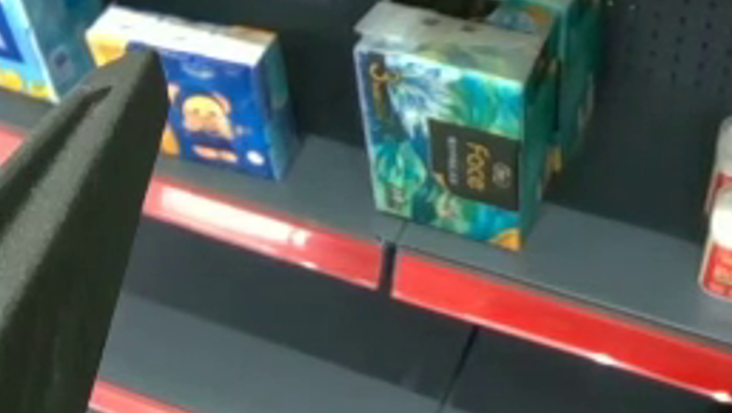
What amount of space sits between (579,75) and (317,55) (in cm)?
28.9

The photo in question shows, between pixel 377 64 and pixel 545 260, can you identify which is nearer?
pixel 377 64

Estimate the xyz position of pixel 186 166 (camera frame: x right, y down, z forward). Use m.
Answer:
(-0.152, -0.036, 0.836)

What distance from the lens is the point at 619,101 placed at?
84.6cm

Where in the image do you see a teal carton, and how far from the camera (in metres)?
(465, 109), 0.661 metres

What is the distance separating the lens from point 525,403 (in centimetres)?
103.3

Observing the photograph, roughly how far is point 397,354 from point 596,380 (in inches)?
8.93

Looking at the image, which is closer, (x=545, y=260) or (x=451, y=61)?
(x=451, y=61)

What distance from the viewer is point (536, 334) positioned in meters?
0.73

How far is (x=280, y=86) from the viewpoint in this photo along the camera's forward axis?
785 mm

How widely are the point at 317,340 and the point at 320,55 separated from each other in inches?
13.67

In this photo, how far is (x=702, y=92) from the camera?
31.79 inches

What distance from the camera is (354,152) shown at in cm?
83.1

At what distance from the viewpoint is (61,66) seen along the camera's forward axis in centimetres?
87.0

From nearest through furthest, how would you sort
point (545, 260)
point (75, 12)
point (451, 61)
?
point (451, 61)
point (545, 260)
point (75, 12)

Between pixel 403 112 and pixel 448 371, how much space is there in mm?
458

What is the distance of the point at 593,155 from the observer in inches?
32.06

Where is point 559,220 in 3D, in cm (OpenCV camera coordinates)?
(16.5, 1.2, 77.2)
